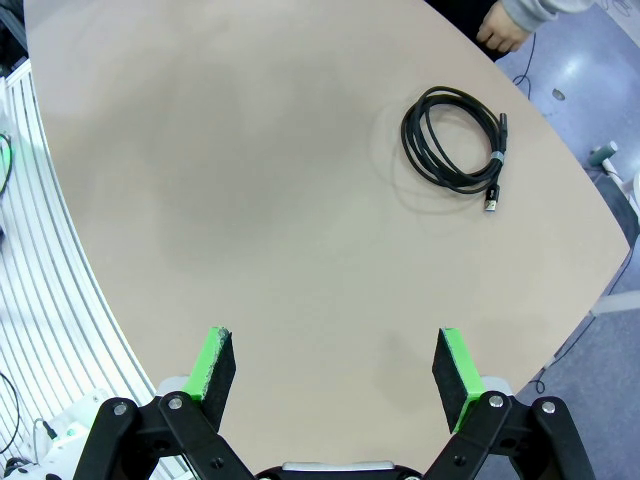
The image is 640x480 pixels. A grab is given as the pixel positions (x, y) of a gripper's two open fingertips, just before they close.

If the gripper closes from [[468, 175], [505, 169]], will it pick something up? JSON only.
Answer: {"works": false, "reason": "finger_hits_object"}

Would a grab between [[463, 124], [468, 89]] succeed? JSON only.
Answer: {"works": true}

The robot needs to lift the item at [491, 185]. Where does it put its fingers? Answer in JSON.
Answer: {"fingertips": [[470, 160], [507, 175]]}

